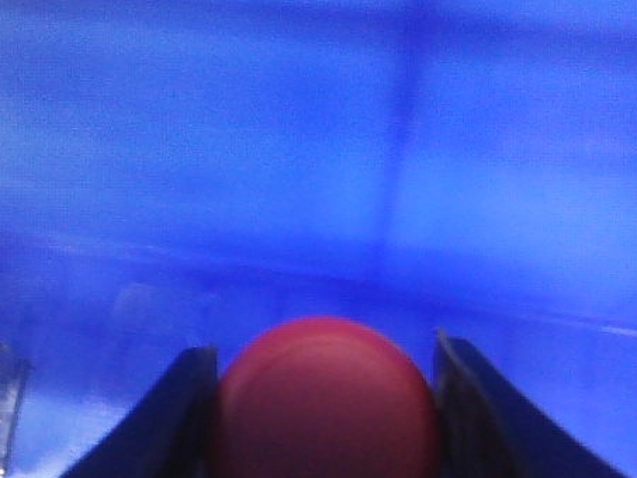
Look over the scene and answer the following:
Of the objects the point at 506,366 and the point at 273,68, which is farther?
the point at 506,366

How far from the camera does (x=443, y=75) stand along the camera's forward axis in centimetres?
11.1

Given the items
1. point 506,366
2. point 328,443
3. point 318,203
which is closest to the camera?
point 328,443

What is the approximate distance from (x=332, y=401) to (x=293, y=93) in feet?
0.174

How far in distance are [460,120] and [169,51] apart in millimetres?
52

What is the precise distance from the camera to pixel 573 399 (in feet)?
0.621

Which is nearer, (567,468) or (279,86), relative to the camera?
(567,468)

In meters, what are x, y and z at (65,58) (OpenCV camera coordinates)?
(-0.044, -0.031, 0.119)

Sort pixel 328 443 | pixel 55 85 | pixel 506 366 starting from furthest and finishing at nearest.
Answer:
pixel 506 366 → pixel 55 85 → pixel 328 443

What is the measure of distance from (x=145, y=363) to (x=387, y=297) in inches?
2.84

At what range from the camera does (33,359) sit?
201 millimetres

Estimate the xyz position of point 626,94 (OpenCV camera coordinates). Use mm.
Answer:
(50, -23, 110)

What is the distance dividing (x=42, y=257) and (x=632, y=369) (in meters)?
0.172

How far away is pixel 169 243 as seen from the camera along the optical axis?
0.194 meters

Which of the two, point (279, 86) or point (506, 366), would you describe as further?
point (506, 366)

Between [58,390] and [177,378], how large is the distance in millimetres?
112

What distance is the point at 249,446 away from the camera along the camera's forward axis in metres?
0.098

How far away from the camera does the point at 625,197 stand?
0.460 feet

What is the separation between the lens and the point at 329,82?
11.6 cm

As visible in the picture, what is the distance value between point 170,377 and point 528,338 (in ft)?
0.407

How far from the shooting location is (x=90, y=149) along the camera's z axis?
0.149 metres

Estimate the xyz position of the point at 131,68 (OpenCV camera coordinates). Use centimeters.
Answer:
(-3.2, -3.0, 11.9)

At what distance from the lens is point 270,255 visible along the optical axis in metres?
0.191
